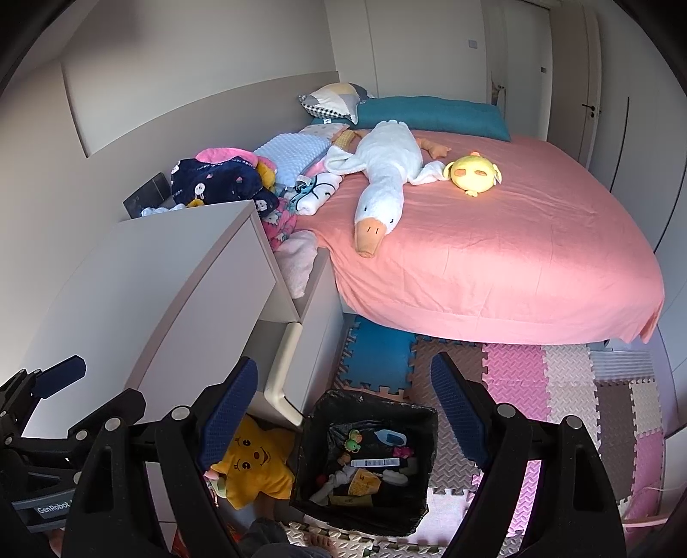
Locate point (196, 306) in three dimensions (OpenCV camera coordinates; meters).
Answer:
(-0.182, 0.020, 0.288)

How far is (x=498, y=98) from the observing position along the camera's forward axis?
238.0 cm

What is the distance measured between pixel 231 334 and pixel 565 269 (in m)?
0.894

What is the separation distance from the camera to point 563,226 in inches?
26.21

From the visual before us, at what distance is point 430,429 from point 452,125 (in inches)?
66.65

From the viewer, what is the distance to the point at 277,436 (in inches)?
30.47

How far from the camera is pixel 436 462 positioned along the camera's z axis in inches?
25.39

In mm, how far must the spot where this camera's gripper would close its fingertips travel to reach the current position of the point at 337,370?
870

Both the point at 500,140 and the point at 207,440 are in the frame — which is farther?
the point at 500,140

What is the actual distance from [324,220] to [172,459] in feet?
2.561

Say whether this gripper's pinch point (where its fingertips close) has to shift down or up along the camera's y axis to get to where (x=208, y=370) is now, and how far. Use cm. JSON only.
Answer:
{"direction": "down", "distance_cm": 7.4}

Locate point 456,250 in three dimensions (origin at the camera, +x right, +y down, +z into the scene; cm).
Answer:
(31.6, -11.2, 68.3)

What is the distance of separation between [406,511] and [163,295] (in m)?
0.728

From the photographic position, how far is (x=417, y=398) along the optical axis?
2.740ft

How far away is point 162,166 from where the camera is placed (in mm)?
610

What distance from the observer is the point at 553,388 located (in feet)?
2.377

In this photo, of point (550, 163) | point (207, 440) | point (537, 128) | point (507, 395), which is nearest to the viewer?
point (207, 440)

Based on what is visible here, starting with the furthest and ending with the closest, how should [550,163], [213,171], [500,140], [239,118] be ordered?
[500,140], [550,163], [239,118], [213,171]

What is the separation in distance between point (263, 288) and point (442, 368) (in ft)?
1.305

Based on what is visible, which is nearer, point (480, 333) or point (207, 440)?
point (207, 440)

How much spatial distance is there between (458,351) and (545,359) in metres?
0.405

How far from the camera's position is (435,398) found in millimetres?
817

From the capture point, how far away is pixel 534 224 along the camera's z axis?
2.264ft

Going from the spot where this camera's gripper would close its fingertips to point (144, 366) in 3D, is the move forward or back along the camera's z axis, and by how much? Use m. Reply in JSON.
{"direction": "forward", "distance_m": 0.078}

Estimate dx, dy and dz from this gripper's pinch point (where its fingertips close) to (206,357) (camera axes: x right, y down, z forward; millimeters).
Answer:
(-186, 54, 184)

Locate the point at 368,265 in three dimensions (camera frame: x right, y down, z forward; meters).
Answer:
(0.072, -0.074, 0.773)

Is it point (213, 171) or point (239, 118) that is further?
point (239, 118)
